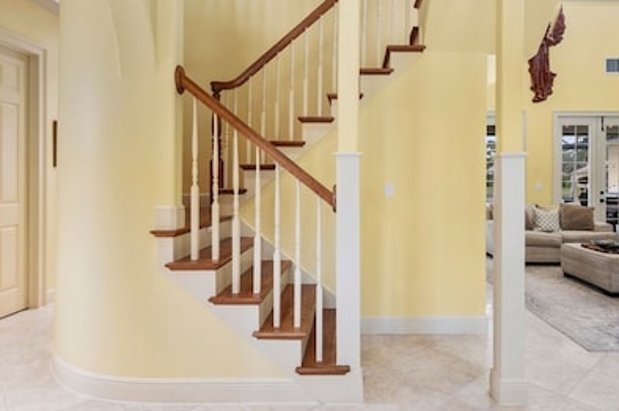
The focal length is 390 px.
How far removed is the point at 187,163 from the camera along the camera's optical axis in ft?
11.5

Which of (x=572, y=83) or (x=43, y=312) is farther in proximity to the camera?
(x=572, y=83)

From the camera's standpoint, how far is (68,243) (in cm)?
251

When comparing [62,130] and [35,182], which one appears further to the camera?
[35,182]

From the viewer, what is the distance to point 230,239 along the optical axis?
2.82 metres

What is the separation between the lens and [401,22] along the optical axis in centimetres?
335

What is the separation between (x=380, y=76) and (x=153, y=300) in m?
2.22

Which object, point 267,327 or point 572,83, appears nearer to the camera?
point 267,327

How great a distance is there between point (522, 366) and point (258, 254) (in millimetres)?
1578

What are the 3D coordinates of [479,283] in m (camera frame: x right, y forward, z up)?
(1.39, 3.09, -0.62)

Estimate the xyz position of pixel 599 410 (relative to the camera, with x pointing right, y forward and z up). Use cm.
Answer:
(153, 199, -107)

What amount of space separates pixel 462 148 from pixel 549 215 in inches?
143

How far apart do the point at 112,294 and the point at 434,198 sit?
2.30 metres

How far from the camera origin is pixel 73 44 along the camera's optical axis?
2417 mm

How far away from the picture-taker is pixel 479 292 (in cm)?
310

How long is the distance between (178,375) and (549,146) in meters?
6.71

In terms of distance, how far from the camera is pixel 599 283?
3965 mm

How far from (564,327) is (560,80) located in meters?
5.08

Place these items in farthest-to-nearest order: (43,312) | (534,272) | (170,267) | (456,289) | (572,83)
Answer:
(572,83) → (534,272) → (43,312) → (456,289) → (170,267)

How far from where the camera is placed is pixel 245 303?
2.21 meters

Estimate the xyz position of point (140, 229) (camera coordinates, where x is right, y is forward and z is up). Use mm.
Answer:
(-914, 2314, -124)

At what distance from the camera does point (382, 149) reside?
3.13 meters

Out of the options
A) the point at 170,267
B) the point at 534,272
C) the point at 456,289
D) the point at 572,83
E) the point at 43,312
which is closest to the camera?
the point at 170,267
